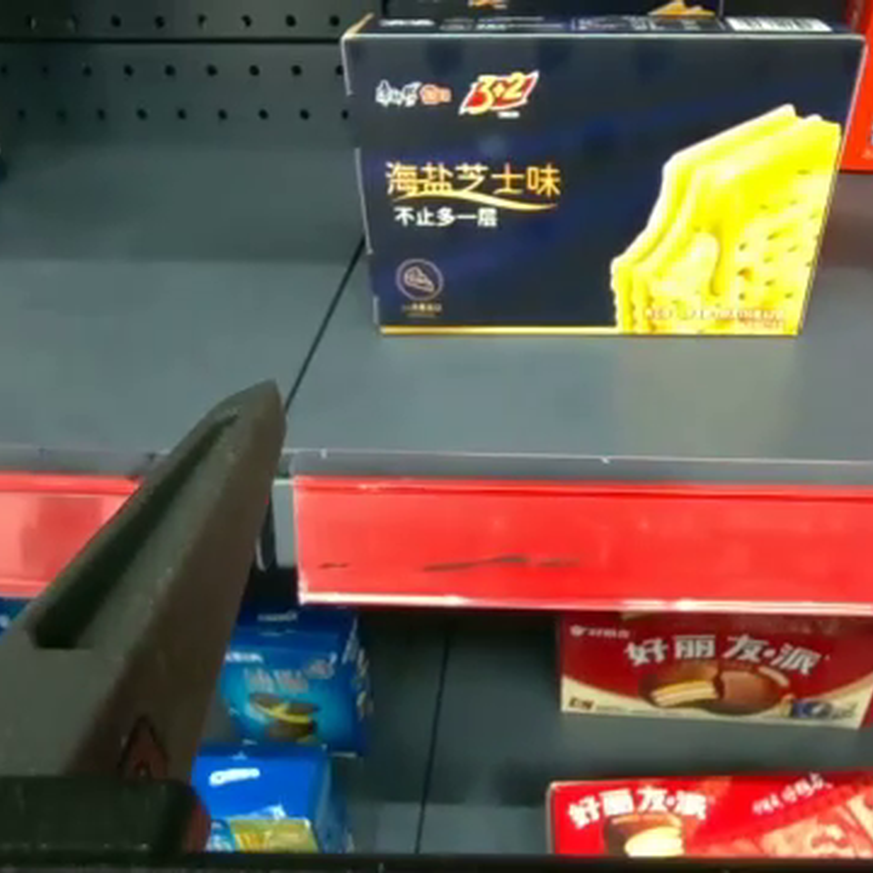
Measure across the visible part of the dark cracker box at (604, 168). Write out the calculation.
Real size ≈ 17.4 cm
Edge pixels: (356, 166), (836, 170)
Size in pixels = √((836 - 356)² + (170 - 166)²) = 480 px
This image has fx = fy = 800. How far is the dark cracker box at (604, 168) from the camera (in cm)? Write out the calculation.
Distance = focal length · real size / size in pixels = 800 · 17.4 / 480 = 29.0 cm
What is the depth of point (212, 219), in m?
0.410
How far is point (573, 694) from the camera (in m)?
0.667
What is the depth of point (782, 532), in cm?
25.9
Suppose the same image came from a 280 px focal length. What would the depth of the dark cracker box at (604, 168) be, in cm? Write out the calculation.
Distance = focal length · real size / size in pixels = 280 · 17.4 / 480 = 10.2 cm
